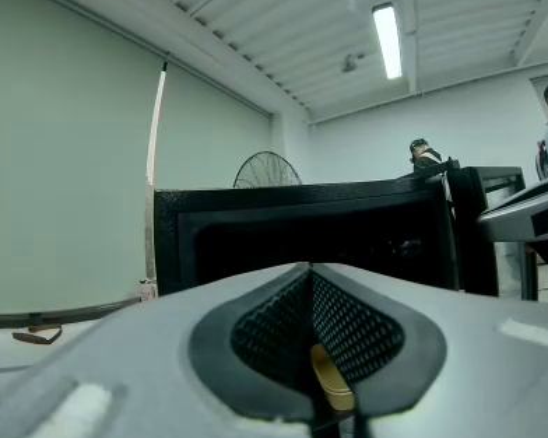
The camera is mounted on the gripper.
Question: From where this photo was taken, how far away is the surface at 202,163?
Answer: Its depth is about 195.2 centimeters.

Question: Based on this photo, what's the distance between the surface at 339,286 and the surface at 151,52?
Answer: Close to 227.1 centimeters.

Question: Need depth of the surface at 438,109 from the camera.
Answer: That's 229.8 centimeters.

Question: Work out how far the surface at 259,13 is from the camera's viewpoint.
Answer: Close to 138.1 centimeters.

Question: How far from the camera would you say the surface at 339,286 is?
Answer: The camera is 9.2 centimeters from the surface at 339,286.

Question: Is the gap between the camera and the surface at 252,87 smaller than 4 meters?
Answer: yes

